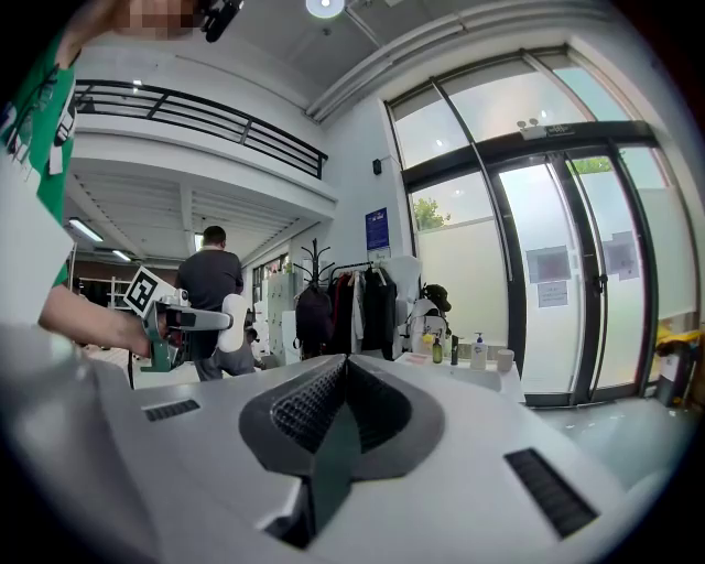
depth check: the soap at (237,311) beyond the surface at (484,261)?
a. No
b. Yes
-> a
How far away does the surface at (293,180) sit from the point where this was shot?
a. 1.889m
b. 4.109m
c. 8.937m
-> a
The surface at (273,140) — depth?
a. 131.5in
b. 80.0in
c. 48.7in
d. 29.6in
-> b
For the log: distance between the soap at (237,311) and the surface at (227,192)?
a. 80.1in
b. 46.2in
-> a
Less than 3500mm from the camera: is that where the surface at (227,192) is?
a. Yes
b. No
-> a
